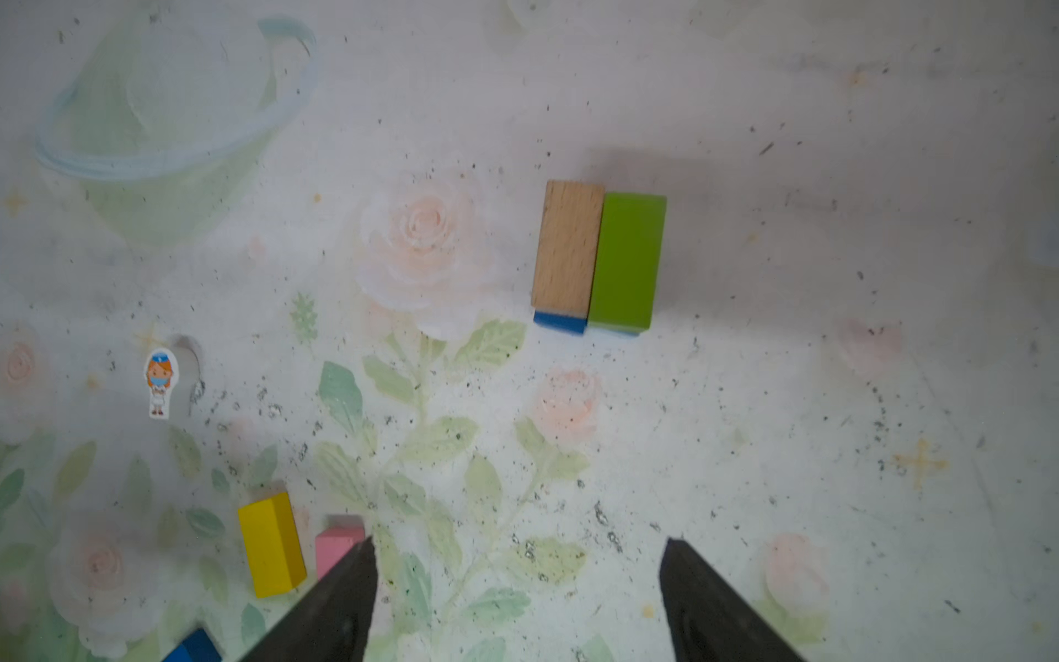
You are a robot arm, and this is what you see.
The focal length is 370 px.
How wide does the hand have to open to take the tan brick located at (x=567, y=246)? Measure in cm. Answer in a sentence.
I'd estimate 2.9 centimetres.
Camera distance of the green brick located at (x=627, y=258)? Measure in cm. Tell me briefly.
About 18.0 centimetres from the camera.
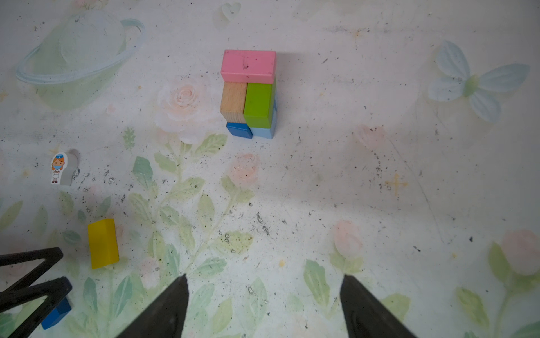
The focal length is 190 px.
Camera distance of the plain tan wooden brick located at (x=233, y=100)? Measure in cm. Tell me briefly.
About 22.1 centimetres from the camera.
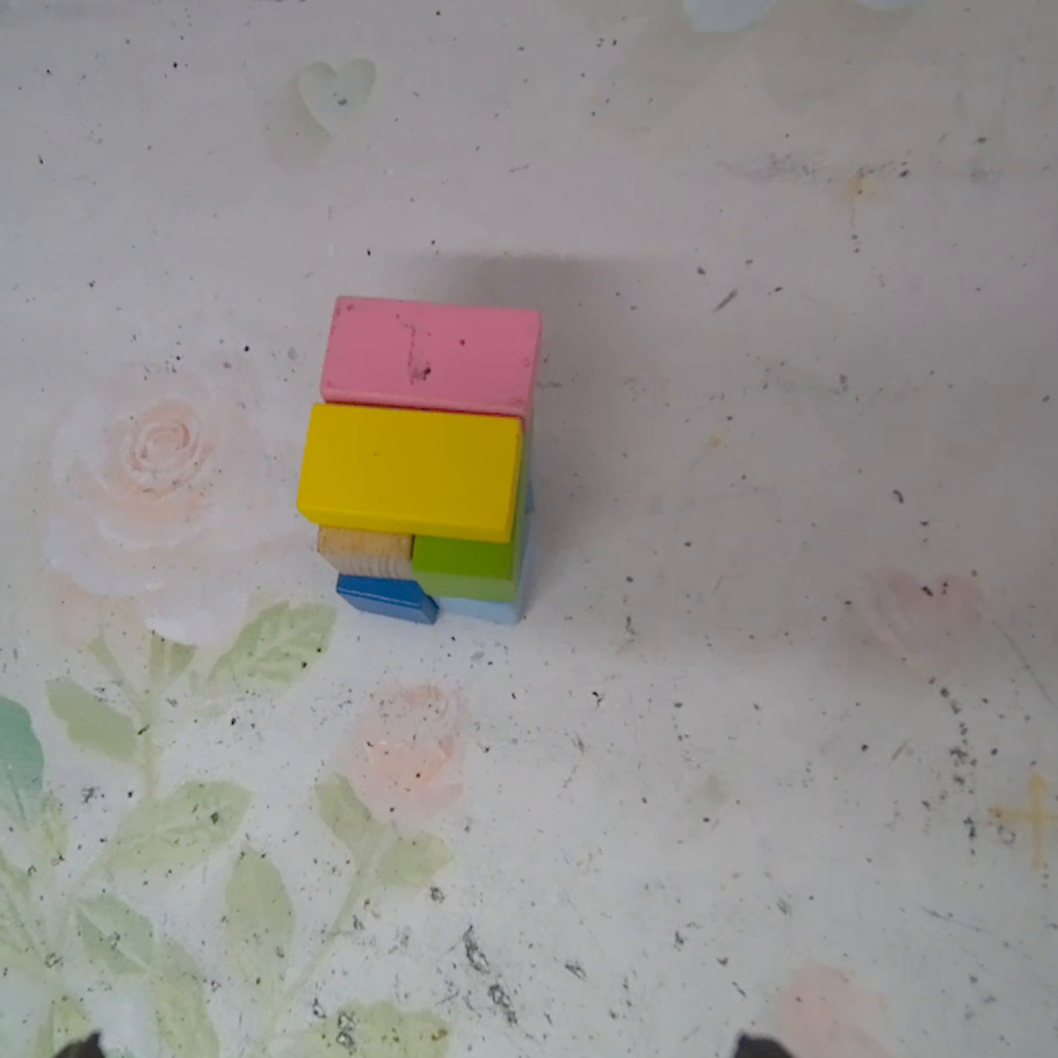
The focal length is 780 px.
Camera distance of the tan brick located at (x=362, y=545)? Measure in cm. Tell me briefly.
About 23.0 centimetres from the camera.
